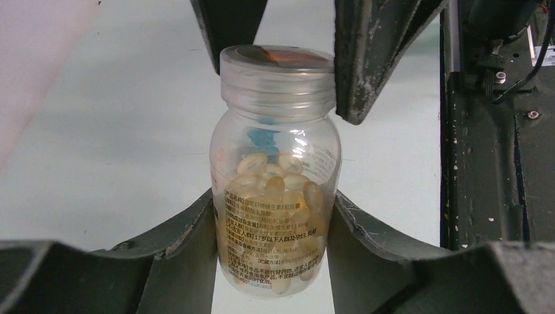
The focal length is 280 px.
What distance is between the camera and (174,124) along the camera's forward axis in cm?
43.9

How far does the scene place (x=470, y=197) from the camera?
0.294m

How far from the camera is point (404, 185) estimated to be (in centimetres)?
31.8

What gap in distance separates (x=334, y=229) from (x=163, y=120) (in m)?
0.403

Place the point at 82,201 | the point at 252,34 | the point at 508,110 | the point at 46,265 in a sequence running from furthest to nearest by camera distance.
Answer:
the point at 82,201
the point at 508,110
the point at 252,34
the point at 46,265

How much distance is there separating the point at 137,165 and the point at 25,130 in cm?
29.1

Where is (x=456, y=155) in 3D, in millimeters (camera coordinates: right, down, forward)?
(199, -2, 314)

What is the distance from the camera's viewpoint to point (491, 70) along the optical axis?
33.5 centimetres

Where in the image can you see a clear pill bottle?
(275, 190)

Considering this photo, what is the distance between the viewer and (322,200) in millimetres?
101

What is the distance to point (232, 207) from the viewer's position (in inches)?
3.95

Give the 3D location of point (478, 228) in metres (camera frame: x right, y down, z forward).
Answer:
(0.200, 0.072, 0.281)

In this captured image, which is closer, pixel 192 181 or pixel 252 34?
pixel 252 34

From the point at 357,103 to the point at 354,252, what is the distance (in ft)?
0.149

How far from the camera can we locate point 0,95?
0.507 m

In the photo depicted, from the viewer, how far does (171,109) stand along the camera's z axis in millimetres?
454

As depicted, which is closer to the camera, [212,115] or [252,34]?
[252,34]

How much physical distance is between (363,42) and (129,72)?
0.554 meters
